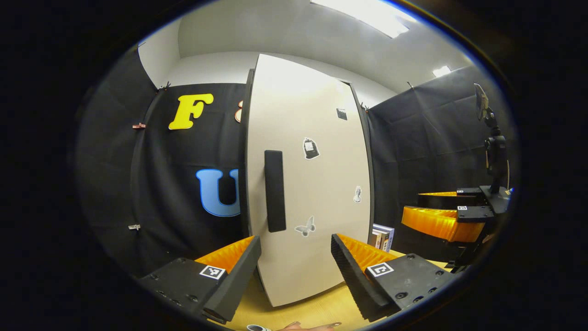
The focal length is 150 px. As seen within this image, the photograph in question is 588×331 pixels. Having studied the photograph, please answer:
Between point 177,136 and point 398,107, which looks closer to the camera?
point 177,136

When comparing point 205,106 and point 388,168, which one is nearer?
point 205,106

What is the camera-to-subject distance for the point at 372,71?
1.494 metres

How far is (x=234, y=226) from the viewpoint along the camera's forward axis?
2.315 ft

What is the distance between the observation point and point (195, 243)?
61.1 cm

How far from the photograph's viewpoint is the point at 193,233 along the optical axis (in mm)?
618

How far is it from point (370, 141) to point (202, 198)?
52.86 inches

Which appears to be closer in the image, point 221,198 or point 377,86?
point 221,198

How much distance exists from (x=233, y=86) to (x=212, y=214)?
3.086 feet

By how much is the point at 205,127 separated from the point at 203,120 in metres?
0.062

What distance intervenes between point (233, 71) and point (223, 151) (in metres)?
0.778

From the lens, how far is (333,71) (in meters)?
1.418

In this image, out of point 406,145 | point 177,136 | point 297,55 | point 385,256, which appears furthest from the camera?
point 297,55

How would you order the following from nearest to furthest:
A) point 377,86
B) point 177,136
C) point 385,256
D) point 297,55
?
point 385,256, point 177,136, point 297,55, point 377,86

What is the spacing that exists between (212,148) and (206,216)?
1.426 ft

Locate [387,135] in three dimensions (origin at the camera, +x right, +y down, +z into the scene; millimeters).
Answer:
(791, -304, 1018)

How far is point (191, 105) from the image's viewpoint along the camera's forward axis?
0.709 m

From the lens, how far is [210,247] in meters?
0.638

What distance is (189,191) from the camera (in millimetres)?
653

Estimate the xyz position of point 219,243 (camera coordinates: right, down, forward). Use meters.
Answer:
(-0.420, 0.493, 0.661)

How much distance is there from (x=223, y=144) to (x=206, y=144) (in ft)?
0.340

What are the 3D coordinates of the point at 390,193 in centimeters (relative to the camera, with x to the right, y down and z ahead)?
(76.9, 23.2, 96.7)

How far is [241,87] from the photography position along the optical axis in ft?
2.756
